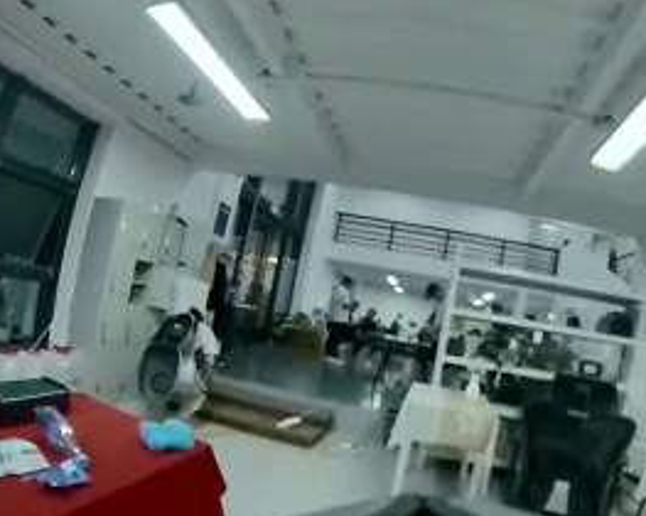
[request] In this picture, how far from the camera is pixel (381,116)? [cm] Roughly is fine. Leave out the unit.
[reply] 320
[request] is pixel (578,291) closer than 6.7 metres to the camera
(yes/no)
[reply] Yes
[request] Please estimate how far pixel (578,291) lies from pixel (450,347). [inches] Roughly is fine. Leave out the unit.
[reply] 53
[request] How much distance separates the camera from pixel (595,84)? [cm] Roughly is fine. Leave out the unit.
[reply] 169
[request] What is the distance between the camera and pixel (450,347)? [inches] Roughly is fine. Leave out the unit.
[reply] 123
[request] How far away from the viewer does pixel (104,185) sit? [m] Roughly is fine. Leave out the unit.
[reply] 3.57
